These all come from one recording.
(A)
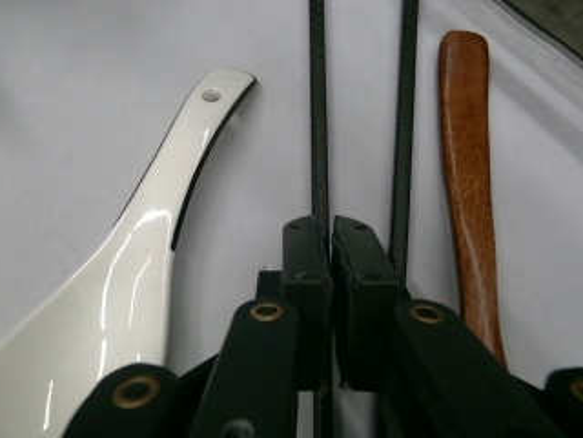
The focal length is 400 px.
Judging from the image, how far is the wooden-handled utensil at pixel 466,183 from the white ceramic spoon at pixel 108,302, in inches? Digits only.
4.0
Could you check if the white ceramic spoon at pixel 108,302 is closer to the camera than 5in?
Yes
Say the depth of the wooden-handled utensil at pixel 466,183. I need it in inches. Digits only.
4.5
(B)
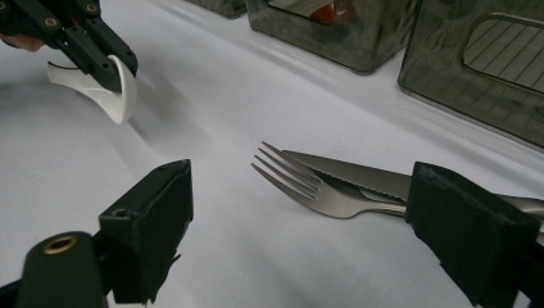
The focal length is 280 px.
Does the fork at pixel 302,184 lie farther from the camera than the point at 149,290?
Yes
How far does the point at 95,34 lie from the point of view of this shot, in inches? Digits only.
7.2
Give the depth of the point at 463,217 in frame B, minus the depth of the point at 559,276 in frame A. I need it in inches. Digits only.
-1.7
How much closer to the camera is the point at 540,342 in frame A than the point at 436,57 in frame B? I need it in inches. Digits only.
2.5
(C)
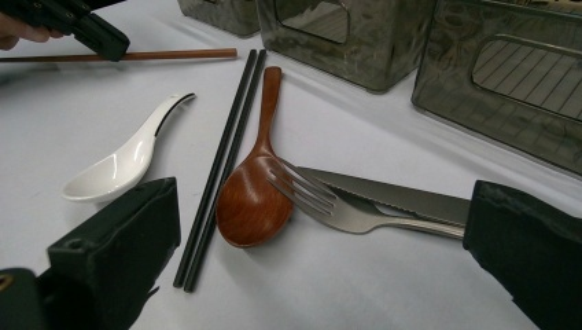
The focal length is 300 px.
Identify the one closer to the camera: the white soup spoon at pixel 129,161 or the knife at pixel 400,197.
knife
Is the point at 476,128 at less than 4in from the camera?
No
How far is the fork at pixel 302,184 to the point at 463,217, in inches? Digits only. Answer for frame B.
3.8
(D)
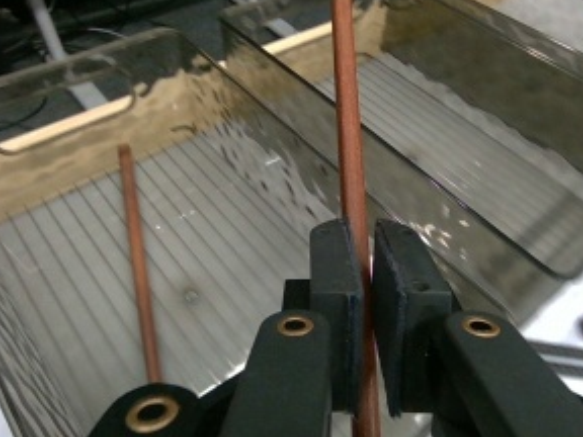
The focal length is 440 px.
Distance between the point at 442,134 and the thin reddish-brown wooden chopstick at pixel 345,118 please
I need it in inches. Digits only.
9.7
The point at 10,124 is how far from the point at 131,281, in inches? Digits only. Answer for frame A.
3.2
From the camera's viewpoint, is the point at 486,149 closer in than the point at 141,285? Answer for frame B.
No
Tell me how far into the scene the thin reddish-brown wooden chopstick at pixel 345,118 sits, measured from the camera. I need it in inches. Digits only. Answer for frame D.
4.7
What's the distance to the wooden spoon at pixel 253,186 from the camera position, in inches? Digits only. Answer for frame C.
6.4
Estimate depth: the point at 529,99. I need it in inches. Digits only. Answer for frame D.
12.3
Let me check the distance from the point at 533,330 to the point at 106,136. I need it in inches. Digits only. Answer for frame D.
11.4
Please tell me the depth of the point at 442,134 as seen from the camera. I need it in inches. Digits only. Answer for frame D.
13.3
